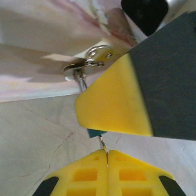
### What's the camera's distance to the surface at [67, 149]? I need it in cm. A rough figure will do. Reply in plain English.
Along the camera's viewing axis, the surface at [67, 149] is 14cm out.

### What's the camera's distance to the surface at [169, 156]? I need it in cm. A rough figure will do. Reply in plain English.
Along the camera's viewing axis, the surface at [169, 156] is 28cm out.

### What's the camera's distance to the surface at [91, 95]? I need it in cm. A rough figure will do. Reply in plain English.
Along the camera's viewing axis, the surface at [91, 95] is 8cm out.

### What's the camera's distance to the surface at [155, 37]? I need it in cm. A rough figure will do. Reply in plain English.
Along the camera's viewing axis, the surface at [155, 37] is 6cm out.

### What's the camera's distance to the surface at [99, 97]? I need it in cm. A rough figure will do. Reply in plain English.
Along the camera's viewing axis, the surface at [99, 97] is 7cm out.

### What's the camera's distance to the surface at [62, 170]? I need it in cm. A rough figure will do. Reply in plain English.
Along the camera's viewing axis, the surface at [62, 170] is 7cm out.

